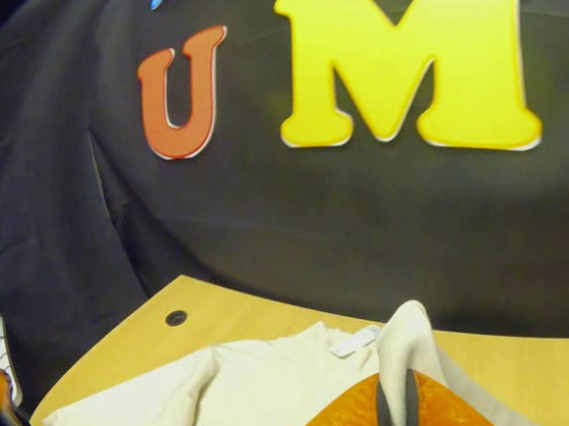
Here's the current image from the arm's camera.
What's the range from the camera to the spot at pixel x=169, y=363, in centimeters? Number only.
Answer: 53.0
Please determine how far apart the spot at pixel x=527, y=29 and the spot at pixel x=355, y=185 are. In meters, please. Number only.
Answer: 0.347
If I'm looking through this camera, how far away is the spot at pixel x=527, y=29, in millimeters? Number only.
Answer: 233
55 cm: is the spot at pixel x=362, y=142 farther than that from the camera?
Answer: no
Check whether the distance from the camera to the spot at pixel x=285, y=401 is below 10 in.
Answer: no
